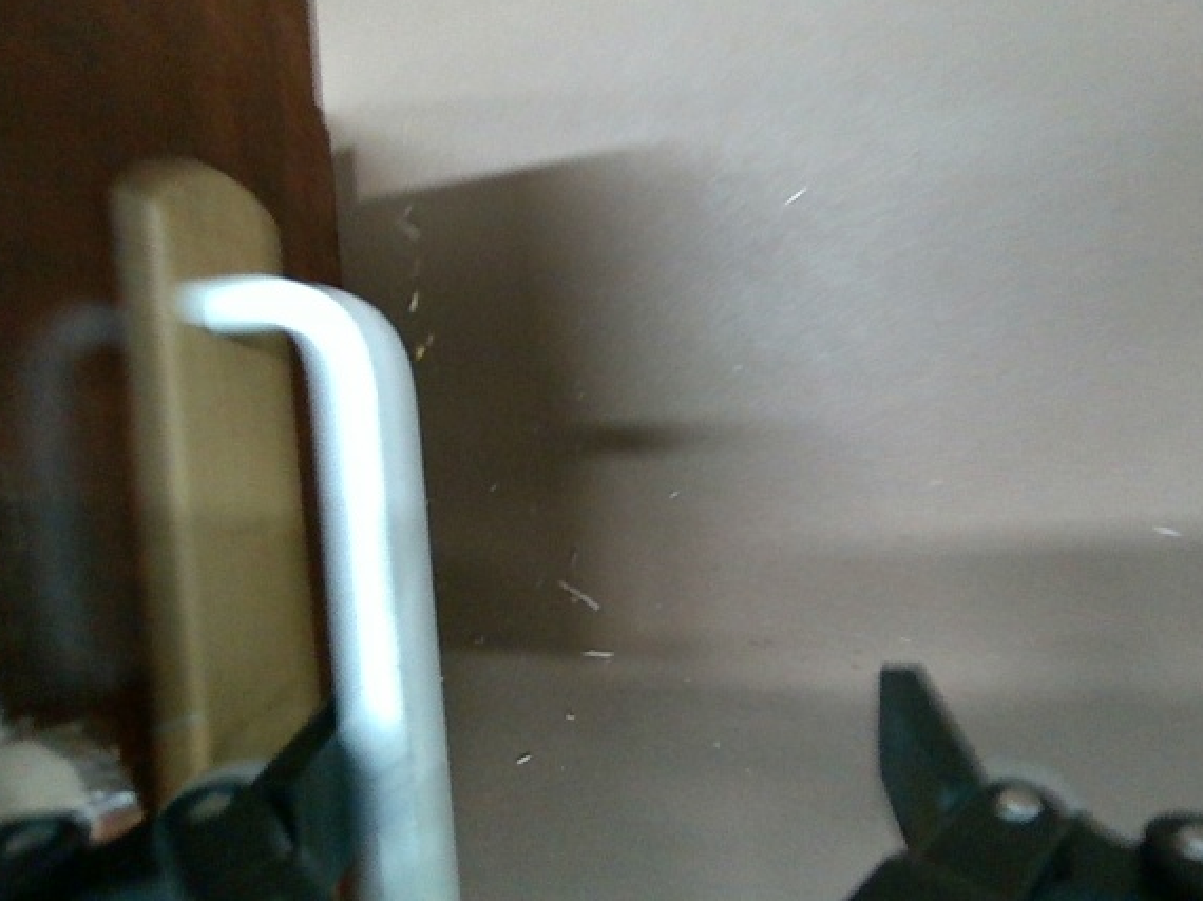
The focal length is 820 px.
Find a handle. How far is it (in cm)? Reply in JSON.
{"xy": [364, 406], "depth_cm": 12.6}
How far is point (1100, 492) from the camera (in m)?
0.232
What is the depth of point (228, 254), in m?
0.142
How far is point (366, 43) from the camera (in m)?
0.302
